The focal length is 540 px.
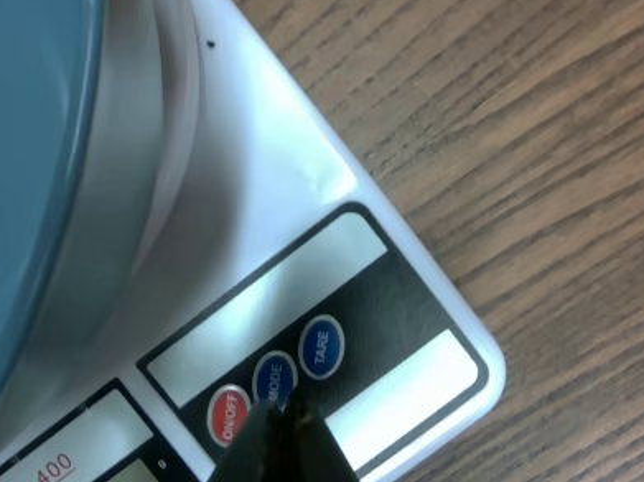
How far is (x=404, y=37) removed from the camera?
0.497 feet

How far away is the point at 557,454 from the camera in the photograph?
0.144 m

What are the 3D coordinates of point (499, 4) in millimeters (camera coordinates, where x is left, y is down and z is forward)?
(-49, -66, 151)

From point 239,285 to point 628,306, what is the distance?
10.2 cm

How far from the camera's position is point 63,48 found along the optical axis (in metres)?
0.111

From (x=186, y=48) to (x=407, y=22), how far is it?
0.065 metres

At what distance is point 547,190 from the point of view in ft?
0.484

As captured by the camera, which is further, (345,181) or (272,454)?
(345,181)

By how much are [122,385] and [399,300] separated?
7.1 cm

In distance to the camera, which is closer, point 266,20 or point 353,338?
point 353,338

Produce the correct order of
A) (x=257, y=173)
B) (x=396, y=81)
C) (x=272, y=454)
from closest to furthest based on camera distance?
(x=272, y=454)
(x=257, y=173)
(x=396, y=81)

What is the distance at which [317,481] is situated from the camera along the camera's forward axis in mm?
65

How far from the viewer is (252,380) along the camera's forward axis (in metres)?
0.130

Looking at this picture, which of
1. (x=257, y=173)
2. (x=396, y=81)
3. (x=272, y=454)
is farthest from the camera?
(x=396, y=81)

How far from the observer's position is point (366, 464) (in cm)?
13.2

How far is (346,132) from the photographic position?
0.151 m

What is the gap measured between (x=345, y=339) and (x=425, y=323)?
0.020m

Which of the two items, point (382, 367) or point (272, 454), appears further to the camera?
point (382, 367)

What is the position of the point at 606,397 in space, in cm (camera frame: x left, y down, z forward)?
(-7.5, 4.1, 14.4)

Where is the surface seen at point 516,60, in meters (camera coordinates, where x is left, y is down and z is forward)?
(-0.053, -0.050, 0.150)

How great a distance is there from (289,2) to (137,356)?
0.107m

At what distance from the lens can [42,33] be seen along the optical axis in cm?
11.2

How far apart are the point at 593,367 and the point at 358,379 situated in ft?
0.211
